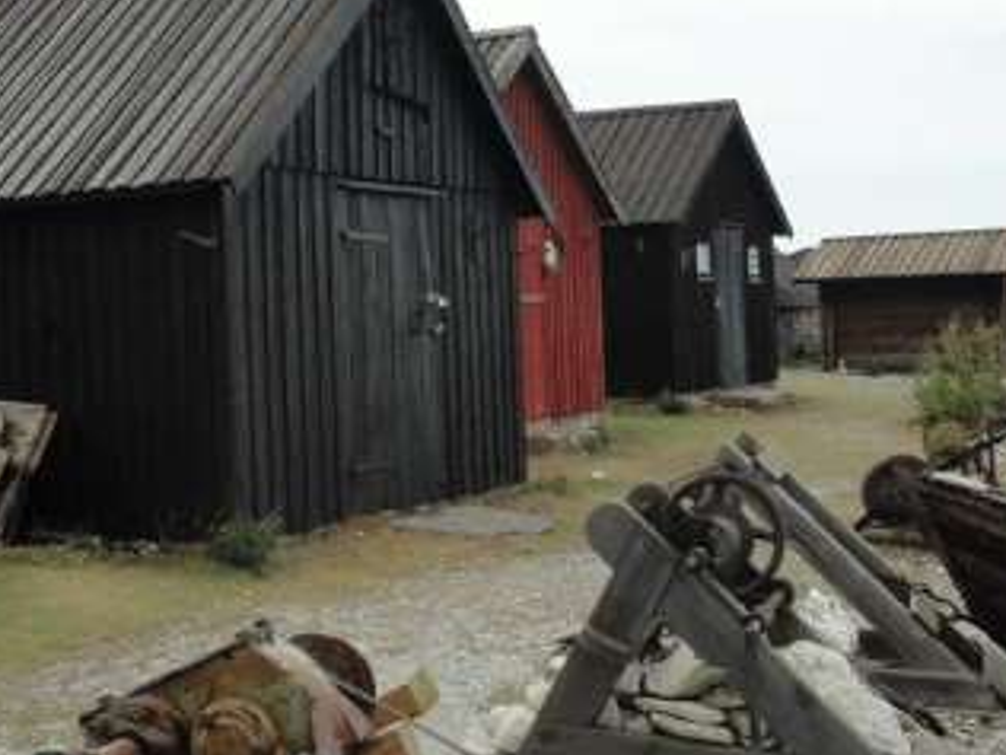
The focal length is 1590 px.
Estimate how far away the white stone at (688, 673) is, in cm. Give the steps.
Opposite edges: (643, 672), (723, 672)
Actual size ≈ 32.9 cm
Size in the image = 723 - 643 = 80 px
Distance = focal length · actual size / size in the image = 1590 · 32.9 / 80 = 653.9 cm
